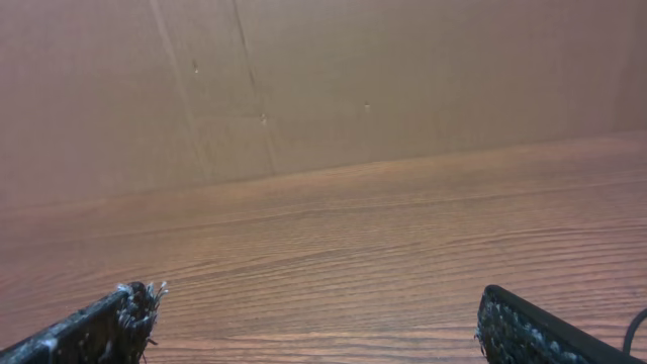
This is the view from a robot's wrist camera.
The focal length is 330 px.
[request] Going by depth from the camera, is the spot at (530, 278) the nearer one relative to the spot at (145, 111)? (Y/N)
[reply] Y
[request] Could you estimate how much farther the spot at (532, 52) is from the camera than the spot at (597, 228)? [metres]
[reply] 0.165
[request] How far does the camera sit from the spot at (314, 268)? [metres]
[reply] 0.388
[request] Any idea how far the spot at (530, 278) is from the spot at (60, 305)? [metres]
[reply] 0.543
[request] What's the camera depth reading for the spot at (215, 231)? [metres]
[reply] 0.504
